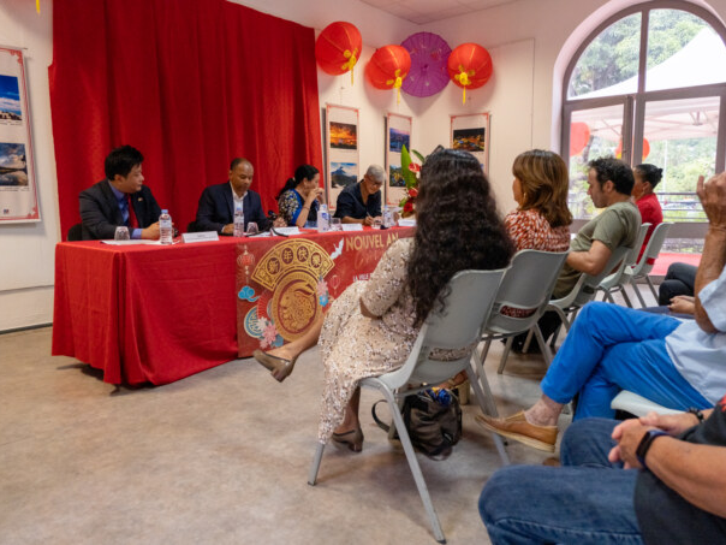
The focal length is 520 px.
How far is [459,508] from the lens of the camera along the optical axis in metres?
1.66

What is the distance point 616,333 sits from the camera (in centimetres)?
154

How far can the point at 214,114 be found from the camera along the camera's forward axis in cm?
483

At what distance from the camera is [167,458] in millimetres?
1994

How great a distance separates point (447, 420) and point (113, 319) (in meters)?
1.67

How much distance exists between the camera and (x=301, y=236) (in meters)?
3.36

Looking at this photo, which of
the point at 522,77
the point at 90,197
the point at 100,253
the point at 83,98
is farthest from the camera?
the point at 522,77

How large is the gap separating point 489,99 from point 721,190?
18.4 feet

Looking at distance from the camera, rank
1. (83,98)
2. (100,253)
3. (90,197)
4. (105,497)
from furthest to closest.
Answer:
(83,98) → (90,197) → (100,253) → (105,497)

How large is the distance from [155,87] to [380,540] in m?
4.09

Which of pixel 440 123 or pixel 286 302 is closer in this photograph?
pixel 286 302

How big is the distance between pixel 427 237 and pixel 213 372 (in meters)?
1.89

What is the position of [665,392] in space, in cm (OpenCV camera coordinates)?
(81, 32, 137)

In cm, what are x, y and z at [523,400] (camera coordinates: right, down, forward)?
(80, 64, 257)

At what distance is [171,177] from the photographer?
4.64 m

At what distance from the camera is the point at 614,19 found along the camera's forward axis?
5903mm

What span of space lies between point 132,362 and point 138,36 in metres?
2.94

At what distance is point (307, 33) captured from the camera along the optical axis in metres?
5.54

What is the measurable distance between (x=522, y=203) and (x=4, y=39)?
3.80m

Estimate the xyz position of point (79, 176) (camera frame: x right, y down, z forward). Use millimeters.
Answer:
(-2172, -739, 4044)

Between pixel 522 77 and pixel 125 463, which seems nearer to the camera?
pixel 125 463

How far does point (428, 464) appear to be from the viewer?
6.39 ft
